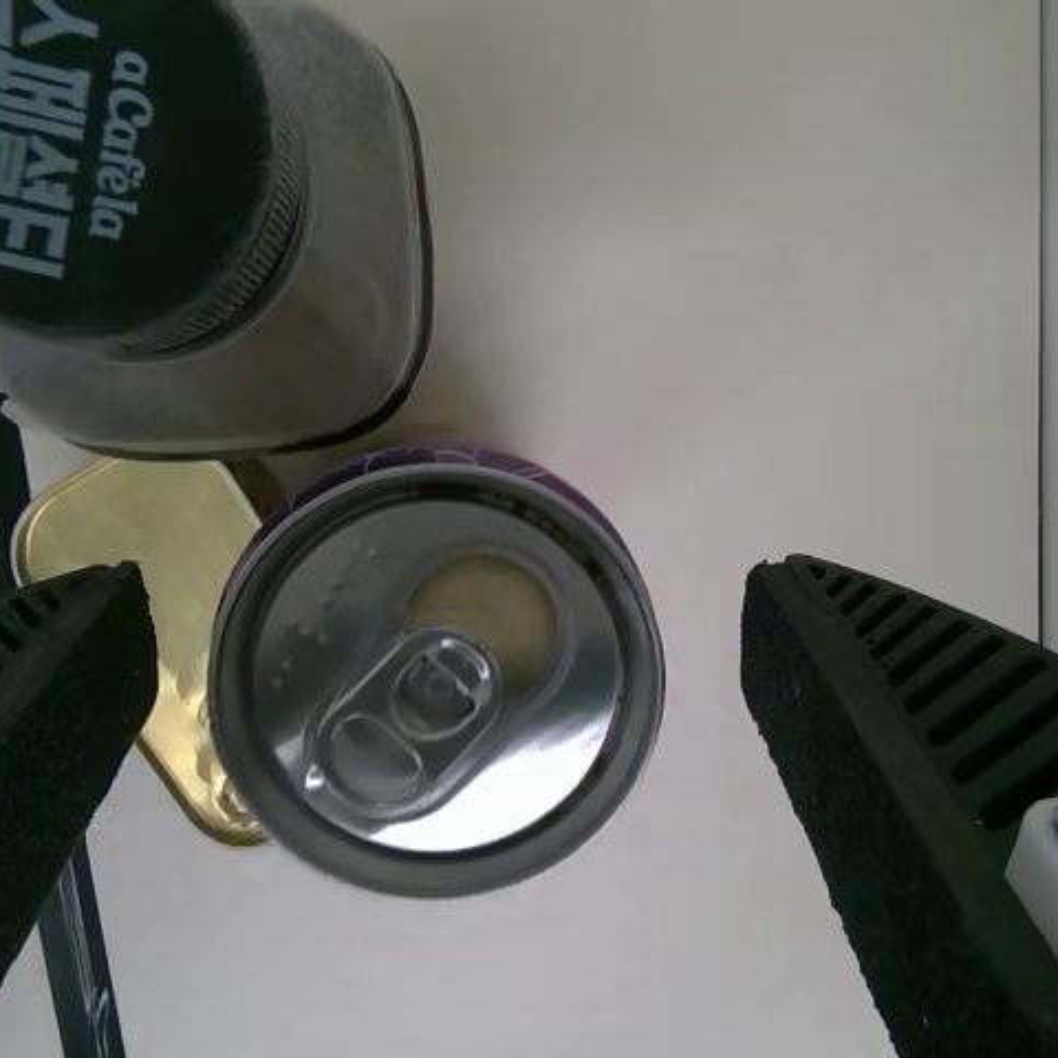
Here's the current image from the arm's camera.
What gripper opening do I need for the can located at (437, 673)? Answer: about 0.054 m
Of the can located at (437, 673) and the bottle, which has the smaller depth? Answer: the bottle
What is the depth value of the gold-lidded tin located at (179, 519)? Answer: about 0.199 m
